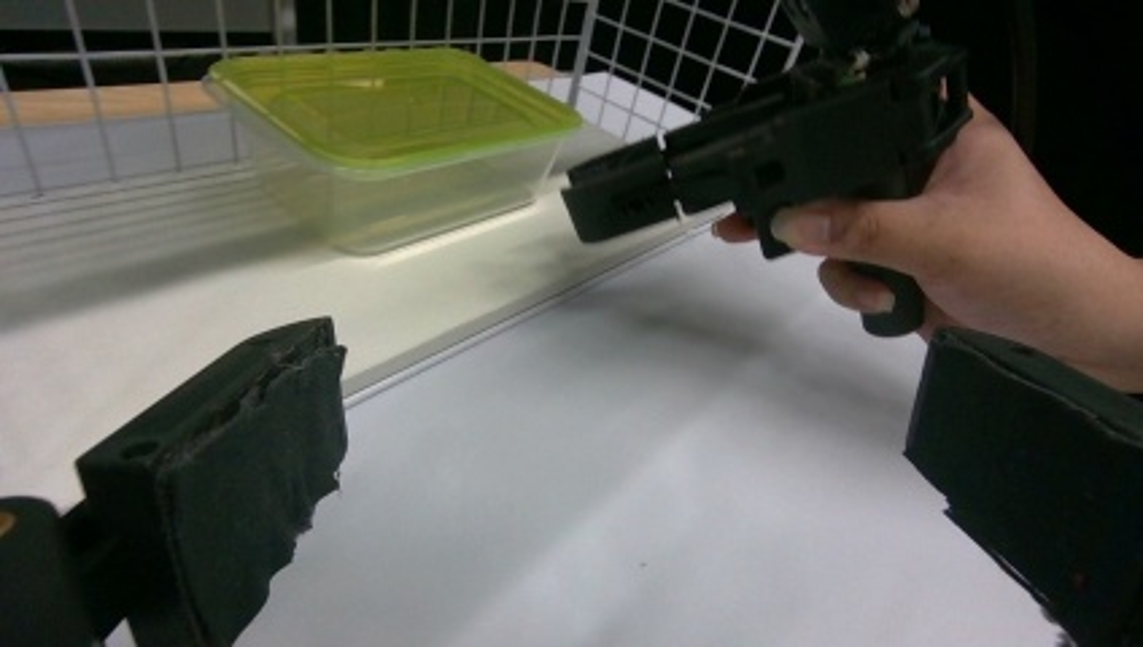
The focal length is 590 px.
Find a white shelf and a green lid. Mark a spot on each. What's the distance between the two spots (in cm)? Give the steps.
White shelf: at (446, 289), depth ~ 24.9 cm
Green lid: at (392, 103), depth ~ 32.4 cm
Offset in the image plane ~ 11.7 cm
Depth offset = 32.4 - 24.9 = 7.5 cm
Distance = sqrt(offset in the image plane**2 + depth offset**2) = sqrt(11.7**2 + 7.5**2) = 13.9 cm
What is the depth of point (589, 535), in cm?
19.0
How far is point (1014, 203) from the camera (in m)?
0.188
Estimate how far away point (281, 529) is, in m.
0.073
